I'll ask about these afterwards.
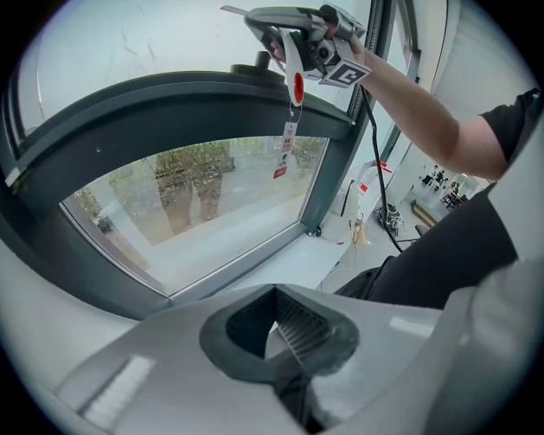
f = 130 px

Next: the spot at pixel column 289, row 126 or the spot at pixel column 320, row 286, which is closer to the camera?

the spot at pixel column 289, row 126

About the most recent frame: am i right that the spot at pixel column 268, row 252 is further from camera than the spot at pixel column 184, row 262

yes

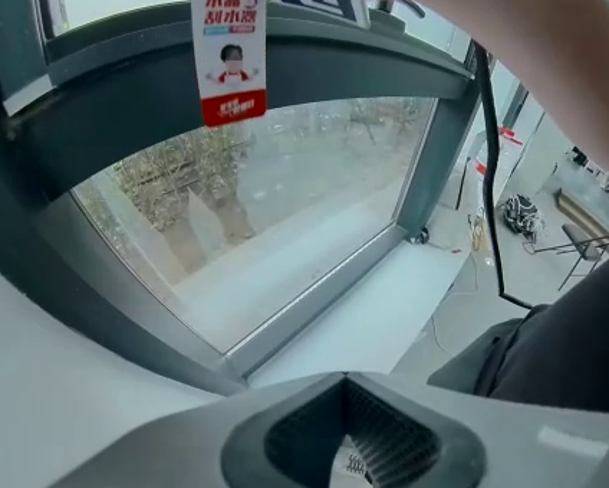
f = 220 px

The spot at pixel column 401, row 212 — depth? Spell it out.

eight hundred eighty-six millimetres

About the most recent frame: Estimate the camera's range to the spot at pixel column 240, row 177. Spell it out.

three hundred sixty-one millimetres

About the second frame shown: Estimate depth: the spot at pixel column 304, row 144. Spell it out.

four hundred seven millimetres

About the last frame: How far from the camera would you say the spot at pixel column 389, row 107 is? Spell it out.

four hundred eighty-four millimetres

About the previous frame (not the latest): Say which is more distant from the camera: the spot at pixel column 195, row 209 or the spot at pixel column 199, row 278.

the spot at pixel column 199, row 278

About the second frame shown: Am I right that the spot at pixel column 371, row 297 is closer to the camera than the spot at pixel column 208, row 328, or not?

no

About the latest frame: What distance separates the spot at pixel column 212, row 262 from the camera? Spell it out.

four hundred fifteen millimetres

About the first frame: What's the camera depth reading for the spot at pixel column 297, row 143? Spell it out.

four hundred fifty-nine millimetres

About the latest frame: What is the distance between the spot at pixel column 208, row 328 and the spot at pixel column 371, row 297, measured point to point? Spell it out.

five hundred thirty millimetres

